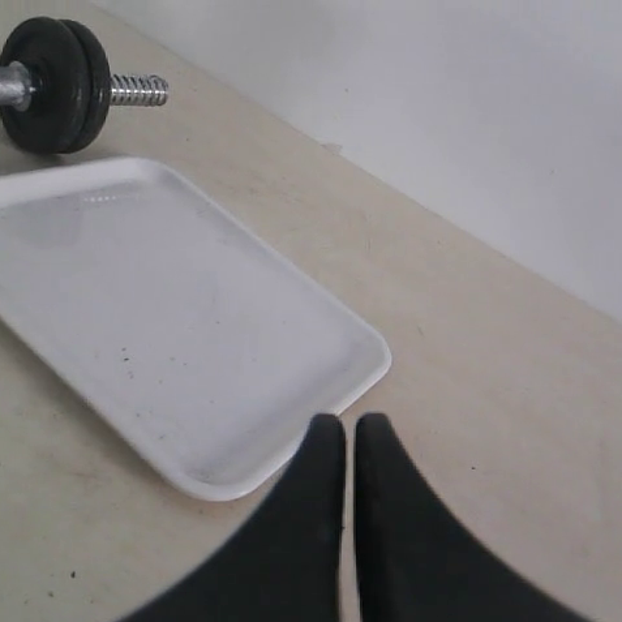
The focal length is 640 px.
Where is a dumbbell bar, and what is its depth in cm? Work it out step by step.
Location: (52, 88)
Endpoints: (20, 26), (86, 147)
Apparent size = sqrt((86 - 20)^2 + (147 - 26)^2) = 138 px
Real size: about 9.2 cm
Distance = focal length * real size / apparent size = 640 * 9.2 / 138 = 42.7 cm
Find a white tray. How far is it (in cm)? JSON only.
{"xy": [194, 338], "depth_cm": 38.0}
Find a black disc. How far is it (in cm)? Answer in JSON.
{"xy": [43, 44], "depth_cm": 43.7}
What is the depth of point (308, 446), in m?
0.100
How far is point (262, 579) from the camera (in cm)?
6.7
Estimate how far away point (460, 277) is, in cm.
59.2
